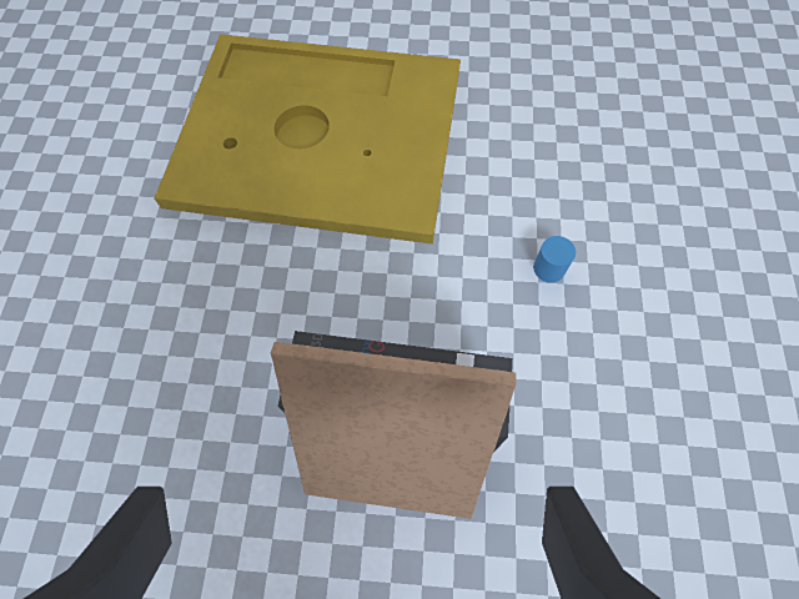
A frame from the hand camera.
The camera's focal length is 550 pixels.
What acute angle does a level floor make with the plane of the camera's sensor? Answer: 24 deg
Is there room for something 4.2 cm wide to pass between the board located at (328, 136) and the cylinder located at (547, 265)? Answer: yes
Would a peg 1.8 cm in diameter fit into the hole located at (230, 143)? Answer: no
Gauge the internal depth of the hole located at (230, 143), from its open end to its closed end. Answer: 0.7 cm
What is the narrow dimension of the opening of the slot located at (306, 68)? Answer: 3.5 cm
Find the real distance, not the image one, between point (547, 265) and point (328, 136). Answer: 17.1 cm
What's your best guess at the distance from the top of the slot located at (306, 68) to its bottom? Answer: 0.5 cm
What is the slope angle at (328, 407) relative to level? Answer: 71 deg
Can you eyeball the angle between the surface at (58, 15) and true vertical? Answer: 90 deg
